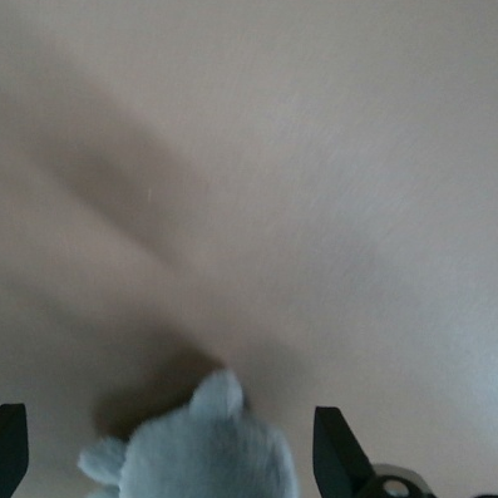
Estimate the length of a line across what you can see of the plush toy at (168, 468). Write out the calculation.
True size ≈ 9.8 cm
Edge pixels: (94, 481), (289, 448)
Size in pixels = √((289 - 94)² + (481 - 448)²) = 198 px
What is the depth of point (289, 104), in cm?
19.3
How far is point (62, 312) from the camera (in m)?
0.220
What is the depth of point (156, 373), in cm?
24.2
